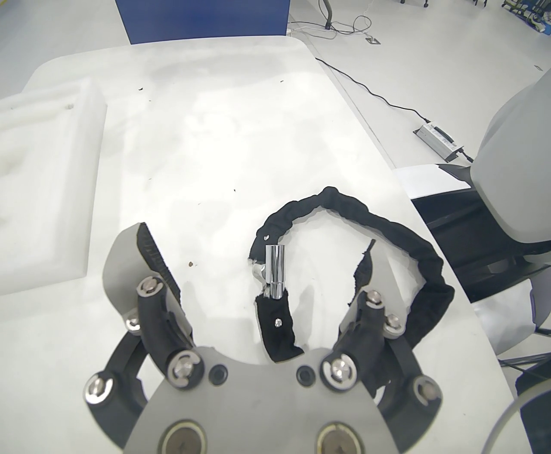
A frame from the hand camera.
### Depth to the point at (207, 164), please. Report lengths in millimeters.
About 282 millimeters.

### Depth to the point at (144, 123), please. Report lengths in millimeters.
About 313 millimeters.

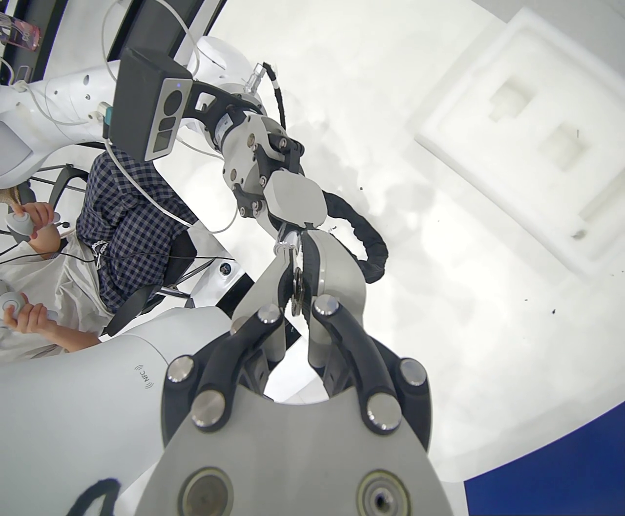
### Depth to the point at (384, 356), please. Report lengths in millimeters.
About 76 millimeters.

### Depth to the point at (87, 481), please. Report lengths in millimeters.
About 231 millimeters.

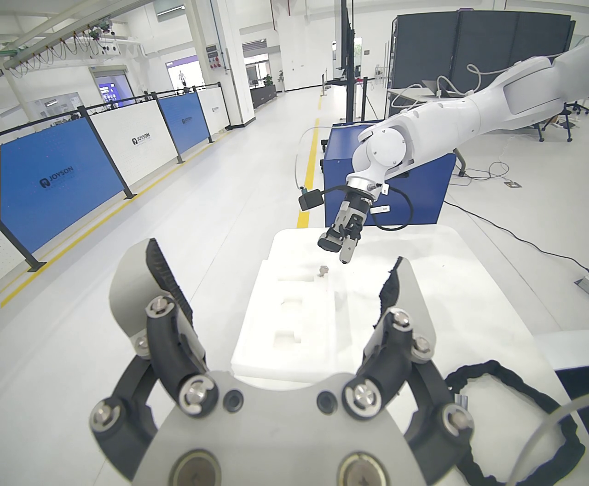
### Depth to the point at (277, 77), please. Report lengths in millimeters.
About 6873 millimeters.

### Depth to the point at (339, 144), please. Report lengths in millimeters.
About 875 millimeters.

